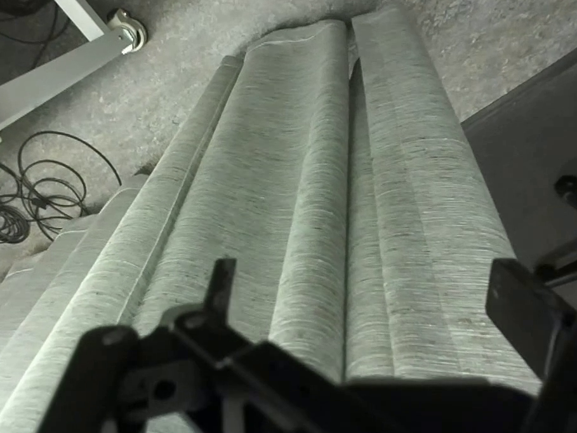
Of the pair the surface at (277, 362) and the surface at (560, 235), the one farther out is the surface at (560, 235).
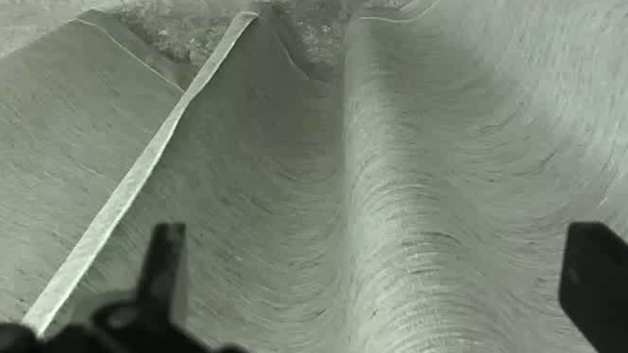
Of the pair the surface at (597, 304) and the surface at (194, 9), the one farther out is the surface at (194, 9).
